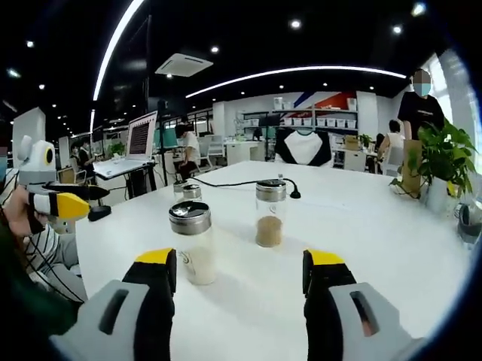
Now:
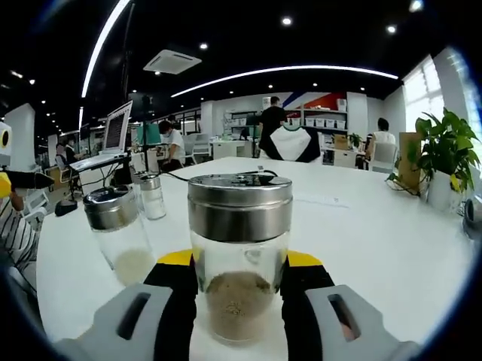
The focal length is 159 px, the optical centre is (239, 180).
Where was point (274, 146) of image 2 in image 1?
[288, 150]
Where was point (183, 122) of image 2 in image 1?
[195, 122]
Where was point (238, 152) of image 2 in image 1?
[251, 152]
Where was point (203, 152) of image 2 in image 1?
[217, 153]
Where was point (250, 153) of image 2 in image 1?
[263, 153]
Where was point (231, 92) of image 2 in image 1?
[242, 92]
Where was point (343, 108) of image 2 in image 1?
[354, 107]
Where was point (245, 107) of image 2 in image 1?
[257, 108]
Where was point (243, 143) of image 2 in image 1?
[256, 143]
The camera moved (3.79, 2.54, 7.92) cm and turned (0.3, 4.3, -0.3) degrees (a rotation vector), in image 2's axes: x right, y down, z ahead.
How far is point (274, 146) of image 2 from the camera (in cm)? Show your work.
In image 1: (288, 150)
Lens distortion: small
Corrected for the turn = (288, 150) rotated by (-0.3, -4.3, 0.3) degrees = (275, 152)
Shift in y = 152 − 146 = 6 px, too small to triangulate
Estimated depth ≈ 116.9 cm
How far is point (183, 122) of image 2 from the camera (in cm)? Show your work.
In image 1: (195, 122)
Lens distortion: too large to triangulate
Estimated depth ≈ 582.6 cm
